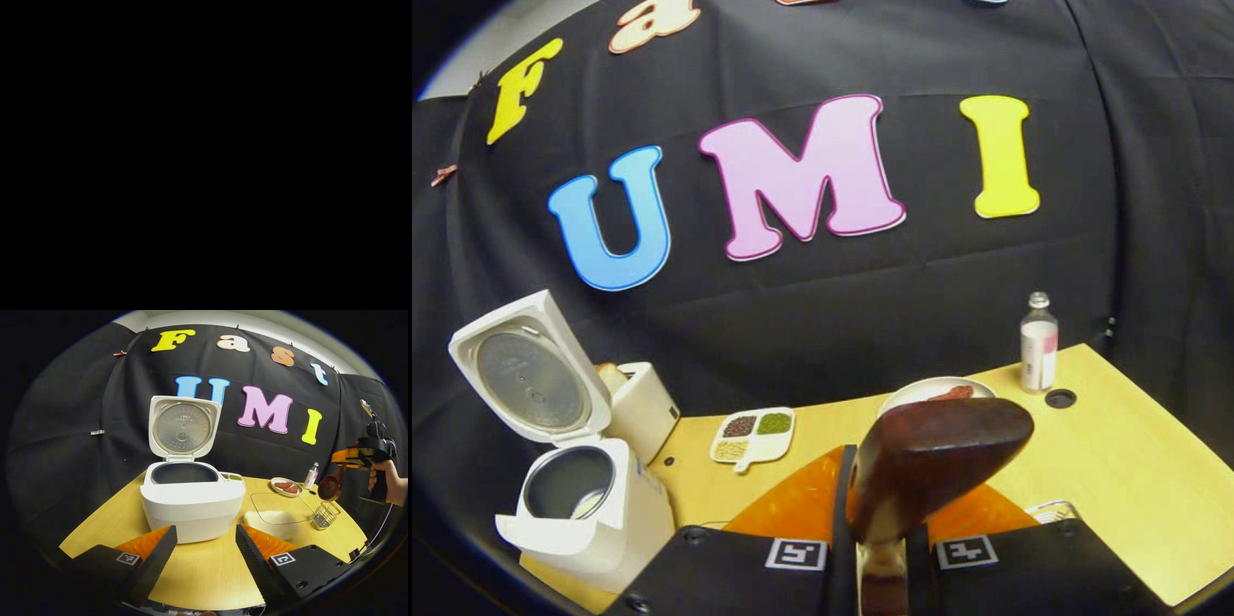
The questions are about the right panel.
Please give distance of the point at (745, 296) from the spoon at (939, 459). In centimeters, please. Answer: around 67.9 centimeters
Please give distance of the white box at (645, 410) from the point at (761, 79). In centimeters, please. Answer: around 77.9 centimeters
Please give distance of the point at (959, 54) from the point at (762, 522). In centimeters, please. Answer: around 87.1 centimeters
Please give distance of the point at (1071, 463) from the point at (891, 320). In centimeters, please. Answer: around 47.9 centimeters
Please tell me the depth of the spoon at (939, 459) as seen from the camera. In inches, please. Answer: around 2.1 inches
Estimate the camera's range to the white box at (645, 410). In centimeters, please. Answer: around 60.7 centimeters
